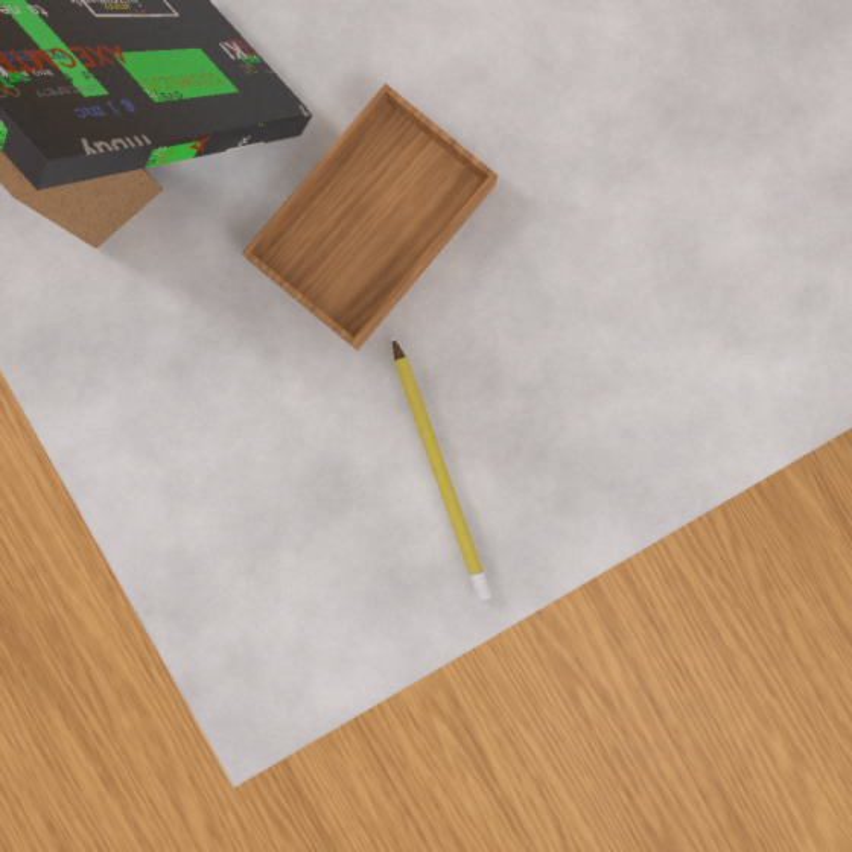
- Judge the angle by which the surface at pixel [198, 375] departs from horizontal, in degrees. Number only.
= 0
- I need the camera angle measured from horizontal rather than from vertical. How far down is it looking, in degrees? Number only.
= 88
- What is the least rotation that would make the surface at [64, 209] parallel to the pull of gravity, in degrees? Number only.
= 0
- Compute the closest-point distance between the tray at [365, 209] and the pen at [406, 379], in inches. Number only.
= 0.3
